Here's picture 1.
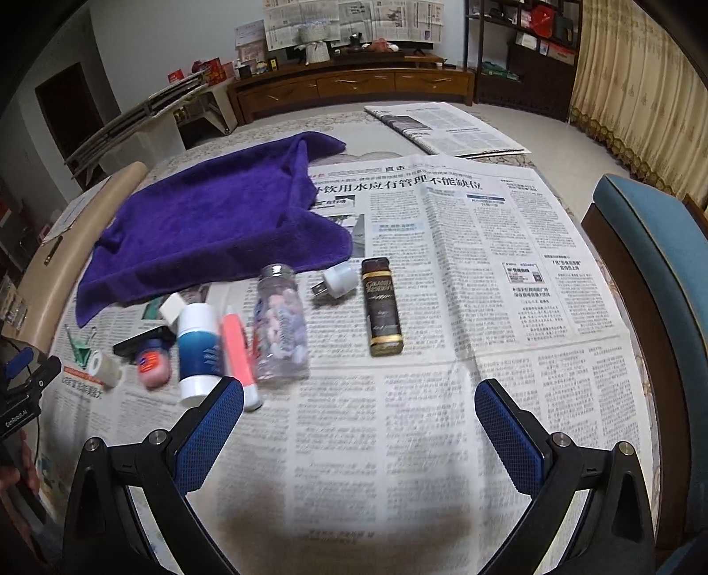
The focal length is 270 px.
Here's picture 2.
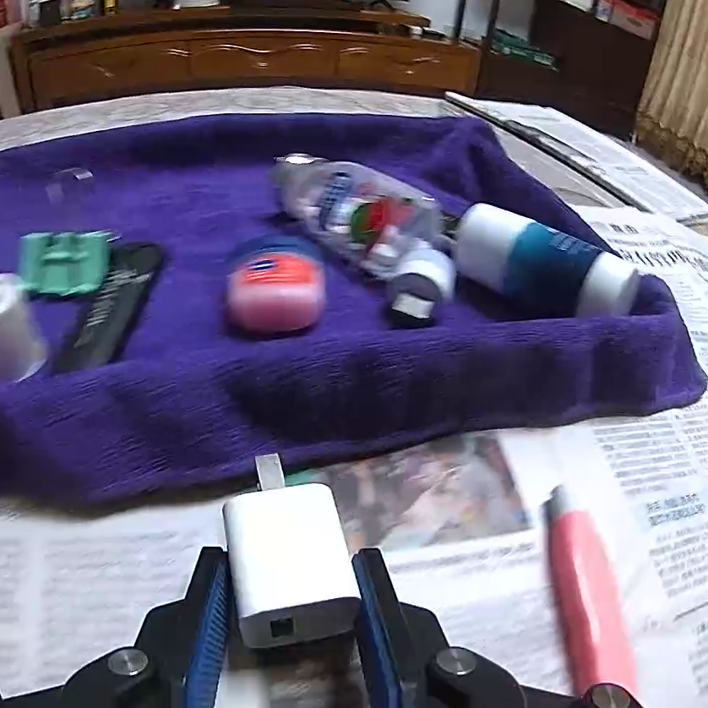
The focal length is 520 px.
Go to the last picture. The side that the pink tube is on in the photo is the right.
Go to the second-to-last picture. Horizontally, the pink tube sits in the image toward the left.
